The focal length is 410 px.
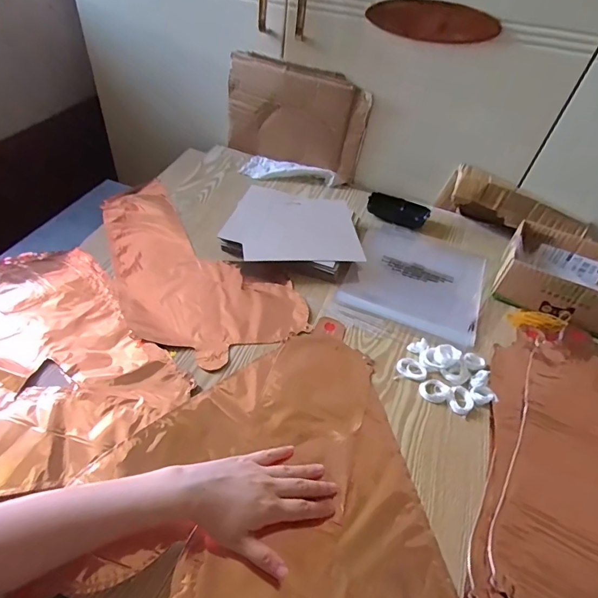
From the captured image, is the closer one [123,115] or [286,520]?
[286,520]

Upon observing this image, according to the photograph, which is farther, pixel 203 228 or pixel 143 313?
pixel 203 228

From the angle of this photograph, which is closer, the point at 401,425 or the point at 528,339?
the point at 401,425

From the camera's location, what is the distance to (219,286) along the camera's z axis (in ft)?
2.043

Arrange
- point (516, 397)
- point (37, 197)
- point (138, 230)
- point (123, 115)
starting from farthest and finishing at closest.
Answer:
point (123, 115)
point (37, 197)
point (138, 230)
point (516, 397)

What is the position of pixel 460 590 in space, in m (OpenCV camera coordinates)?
(0.149, 0.271, 0.365)

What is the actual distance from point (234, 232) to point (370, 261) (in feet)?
0.748

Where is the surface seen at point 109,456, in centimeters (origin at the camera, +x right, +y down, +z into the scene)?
(-20.3, 16.9, 40.3)

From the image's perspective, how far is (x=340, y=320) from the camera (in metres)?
0.598

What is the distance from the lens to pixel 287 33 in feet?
2.527

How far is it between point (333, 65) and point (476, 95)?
250 millimetres

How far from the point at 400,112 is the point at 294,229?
0.959 ft

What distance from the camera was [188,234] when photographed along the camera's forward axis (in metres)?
0.702

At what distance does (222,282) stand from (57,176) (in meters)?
0.688

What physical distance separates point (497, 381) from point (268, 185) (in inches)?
21.94

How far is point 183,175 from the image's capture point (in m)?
0.832

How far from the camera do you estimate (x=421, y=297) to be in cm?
65.4

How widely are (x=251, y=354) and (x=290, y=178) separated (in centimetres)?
46.3

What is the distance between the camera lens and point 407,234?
781 millimetres

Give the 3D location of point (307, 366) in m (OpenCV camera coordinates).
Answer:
(0.009, 0.090, 0.528)

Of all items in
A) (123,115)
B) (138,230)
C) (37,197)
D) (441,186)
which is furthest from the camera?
(123,115)

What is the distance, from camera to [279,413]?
0.470 metres

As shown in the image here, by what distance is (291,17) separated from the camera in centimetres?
75.5
